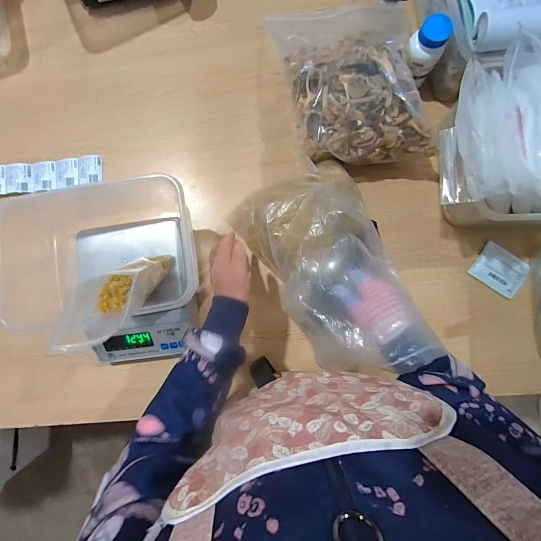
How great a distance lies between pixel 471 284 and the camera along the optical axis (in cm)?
52.3

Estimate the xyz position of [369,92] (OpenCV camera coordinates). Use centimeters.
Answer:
(15.6, -28.5, 44.9)

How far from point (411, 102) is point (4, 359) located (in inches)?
34.96

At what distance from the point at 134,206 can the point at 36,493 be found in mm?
1592

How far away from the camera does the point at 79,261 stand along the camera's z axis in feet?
1.52

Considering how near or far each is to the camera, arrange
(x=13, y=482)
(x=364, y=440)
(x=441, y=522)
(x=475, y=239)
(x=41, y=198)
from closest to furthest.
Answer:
(x=441, y=522), (x=364, y=440), (x=41, y=198), (x=475, y=239), (x=13, y=482)

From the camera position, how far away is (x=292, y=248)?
1.430 feet

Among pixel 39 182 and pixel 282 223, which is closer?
pixel 282 223

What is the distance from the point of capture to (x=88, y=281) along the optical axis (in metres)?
0.47

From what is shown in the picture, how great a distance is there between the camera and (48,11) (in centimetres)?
56.7

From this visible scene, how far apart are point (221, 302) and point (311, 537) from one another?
10.32 inches

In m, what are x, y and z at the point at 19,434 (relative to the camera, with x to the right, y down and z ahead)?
(-0.932, 0.605, 1.013)

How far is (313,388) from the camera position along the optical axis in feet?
0.96

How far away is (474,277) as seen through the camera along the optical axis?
0.53 m

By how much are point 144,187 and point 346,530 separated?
1.743ft

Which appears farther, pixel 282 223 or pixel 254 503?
pixel 282 223

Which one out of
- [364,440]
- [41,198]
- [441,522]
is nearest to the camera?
[441,522]

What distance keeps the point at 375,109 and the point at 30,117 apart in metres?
0.69

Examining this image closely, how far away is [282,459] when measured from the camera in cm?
19.9

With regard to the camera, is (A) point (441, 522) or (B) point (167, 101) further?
(B) point (167, 101)

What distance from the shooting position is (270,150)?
0.55 meters

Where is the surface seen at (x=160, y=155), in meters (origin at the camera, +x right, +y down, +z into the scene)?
(-0.223, -0.234, 0.553)

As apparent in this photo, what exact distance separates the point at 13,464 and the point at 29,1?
1426 millimetres
